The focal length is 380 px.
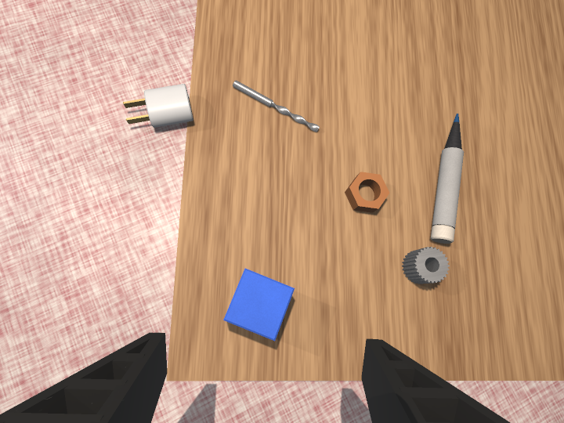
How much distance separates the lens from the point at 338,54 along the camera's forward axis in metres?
0.306

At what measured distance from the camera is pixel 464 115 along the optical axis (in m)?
0.306

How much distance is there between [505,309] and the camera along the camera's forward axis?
0.274 meters

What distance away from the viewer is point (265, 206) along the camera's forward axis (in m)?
0.272

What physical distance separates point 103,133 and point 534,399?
1.177 ft

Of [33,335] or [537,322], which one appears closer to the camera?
[33,335]

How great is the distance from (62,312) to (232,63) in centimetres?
21.5

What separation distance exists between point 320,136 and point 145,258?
0.509ft

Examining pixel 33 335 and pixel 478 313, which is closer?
pixel 33 335

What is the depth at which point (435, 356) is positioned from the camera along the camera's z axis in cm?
26.1

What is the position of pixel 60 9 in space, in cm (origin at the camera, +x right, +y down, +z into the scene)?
(-17.1, -15.6, 29.1)

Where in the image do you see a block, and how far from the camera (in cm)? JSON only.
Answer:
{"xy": [259, 304], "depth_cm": 22.5}

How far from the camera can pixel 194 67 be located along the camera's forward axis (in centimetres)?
29.1

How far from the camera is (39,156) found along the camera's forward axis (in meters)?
0.265

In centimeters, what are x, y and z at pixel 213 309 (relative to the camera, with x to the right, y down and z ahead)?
(-4.6, 6.6, 25.3)

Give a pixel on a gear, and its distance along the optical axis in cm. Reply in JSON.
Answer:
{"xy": [432, 264], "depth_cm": 26.2}

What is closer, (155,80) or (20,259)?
(20,259)

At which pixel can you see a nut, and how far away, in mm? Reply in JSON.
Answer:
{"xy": [375, 186], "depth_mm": 276}

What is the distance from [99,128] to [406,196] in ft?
0.762

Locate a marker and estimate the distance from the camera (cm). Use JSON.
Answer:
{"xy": [448, 187], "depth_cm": 27.4}

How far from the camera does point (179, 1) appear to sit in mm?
303

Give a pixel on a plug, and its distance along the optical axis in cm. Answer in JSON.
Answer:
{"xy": [164, 106], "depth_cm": 26.0}
